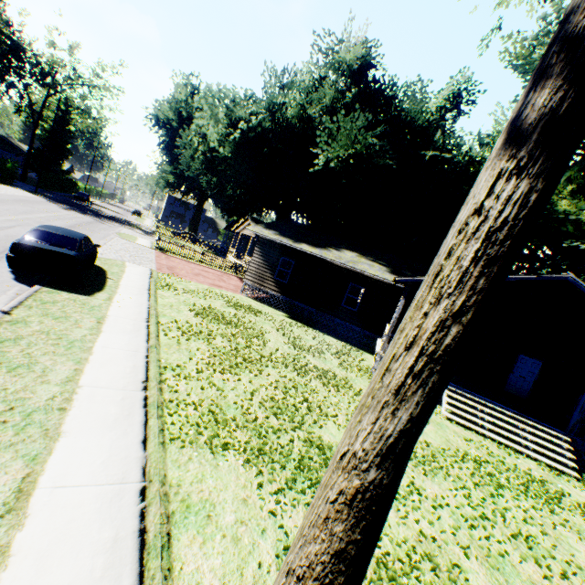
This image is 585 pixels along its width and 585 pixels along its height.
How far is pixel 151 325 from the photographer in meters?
9.25

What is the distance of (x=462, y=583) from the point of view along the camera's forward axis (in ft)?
14.4

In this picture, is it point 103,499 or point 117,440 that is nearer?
point 103,499

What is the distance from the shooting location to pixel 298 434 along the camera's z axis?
644 cm

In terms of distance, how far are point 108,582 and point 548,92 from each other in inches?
216

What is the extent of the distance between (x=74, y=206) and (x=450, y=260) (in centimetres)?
4913

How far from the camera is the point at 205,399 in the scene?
259 inches

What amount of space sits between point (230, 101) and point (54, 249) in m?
17.1

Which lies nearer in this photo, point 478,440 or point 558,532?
point 558,532

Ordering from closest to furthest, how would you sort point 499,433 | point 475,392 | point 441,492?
point 441,492 → point 499,433 → point 475,392

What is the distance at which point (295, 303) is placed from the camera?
781 inches

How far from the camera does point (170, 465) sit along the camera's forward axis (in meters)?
4.53

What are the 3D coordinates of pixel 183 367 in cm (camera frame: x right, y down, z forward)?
(-279, 193, 748)

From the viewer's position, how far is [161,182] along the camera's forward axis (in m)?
67.3

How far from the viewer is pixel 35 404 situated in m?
4.58

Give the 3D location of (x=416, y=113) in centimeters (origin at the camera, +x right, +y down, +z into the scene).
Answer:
(914, -1318, 2158)

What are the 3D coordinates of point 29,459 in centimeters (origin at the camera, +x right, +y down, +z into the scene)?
(-333, 212, 371)

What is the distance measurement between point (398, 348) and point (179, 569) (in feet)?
11.4

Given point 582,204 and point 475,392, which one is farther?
point 582,204

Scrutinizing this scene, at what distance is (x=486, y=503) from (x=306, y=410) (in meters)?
4.53

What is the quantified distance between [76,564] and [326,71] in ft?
98.8

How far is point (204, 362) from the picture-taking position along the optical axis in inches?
330

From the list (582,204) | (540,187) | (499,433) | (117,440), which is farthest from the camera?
(582,204)
